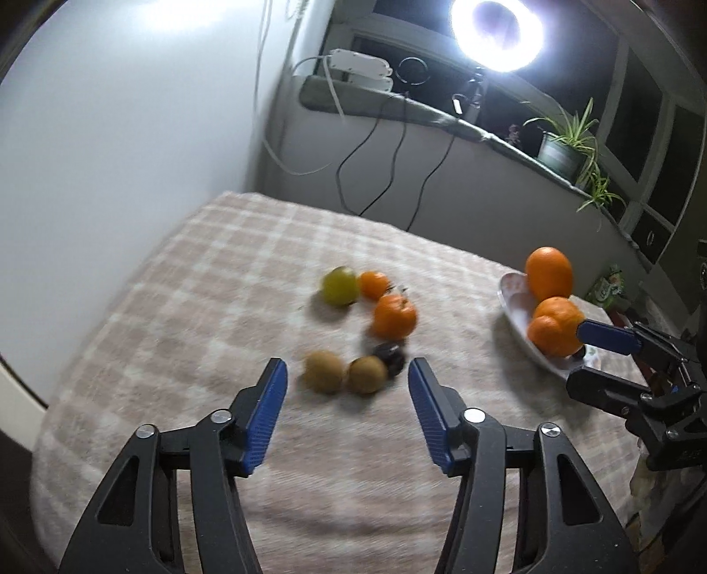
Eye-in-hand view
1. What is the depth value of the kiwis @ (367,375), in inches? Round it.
7 in, roughly.
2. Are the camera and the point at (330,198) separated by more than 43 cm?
yes
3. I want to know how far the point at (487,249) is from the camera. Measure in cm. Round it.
Depth: 69 cm.
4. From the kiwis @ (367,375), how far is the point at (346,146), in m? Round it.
I'd say 0.52 m.
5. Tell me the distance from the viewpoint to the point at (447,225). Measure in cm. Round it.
The point at (447,225) sits about 65 cm away.
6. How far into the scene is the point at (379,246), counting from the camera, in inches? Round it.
About 13 in.
